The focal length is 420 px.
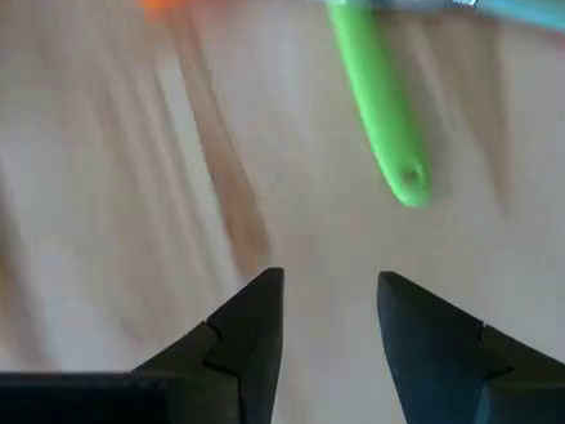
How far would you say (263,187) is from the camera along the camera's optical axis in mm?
164

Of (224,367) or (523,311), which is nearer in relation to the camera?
(224,367)

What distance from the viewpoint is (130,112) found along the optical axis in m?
0.171

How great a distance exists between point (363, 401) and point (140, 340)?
3.69 inches

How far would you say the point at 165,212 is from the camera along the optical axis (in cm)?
17.0

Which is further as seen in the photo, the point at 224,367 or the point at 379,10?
the point at 379,10

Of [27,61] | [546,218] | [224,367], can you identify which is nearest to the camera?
[224,367]

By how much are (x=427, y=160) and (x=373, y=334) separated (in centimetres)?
7.0

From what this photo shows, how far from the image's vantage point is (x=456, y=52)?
0.505ft

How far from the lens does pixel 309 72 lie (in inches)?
6.35

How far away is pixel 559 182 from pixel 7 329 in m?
0.231

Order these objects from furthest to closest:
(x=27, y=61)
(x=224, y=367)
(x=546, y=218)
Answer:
(x=27, y=61)
(x=546, y=218)
(x=224, y=367)

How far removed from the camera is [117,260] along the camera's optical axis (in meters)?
0.173

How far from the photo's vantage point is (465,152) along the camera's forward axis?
15.4cm

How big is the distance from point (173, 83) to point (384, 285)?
0.393ft

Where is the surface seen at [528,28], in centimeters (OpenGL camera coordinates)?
(9.0, 6.7, -15.0)

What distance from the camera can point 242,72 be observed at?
0.165 metres

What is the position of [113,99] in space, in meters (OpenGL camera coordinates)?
(-0.069, 0.046, -0.172)

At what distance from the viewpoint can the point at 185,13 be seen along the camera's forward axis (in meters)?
0.167

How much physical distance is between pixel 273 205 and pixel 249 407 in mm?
104

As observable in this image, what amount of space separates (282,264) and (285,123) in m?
0.055

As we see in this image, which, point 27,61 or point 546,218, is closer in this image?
point 546,218

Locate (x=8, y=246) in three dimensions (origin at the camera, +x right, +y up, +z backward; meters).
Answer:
(-0.118, -0.015, -0.180)
